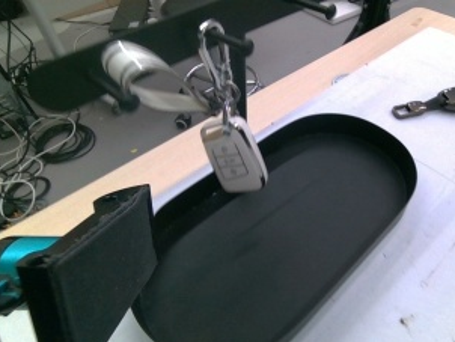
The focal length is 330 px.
[INFO] longest side of the silver key fob at pixel 231,146: 6.3 centimeters
[INFO] the silver key fob at pixel 231,146 width, estimated: 3.7 centimeters
[INFO] the oval black tray at pixel 259,250–the silver key fob at pixel 231,146 distance: 10.4 centimeters
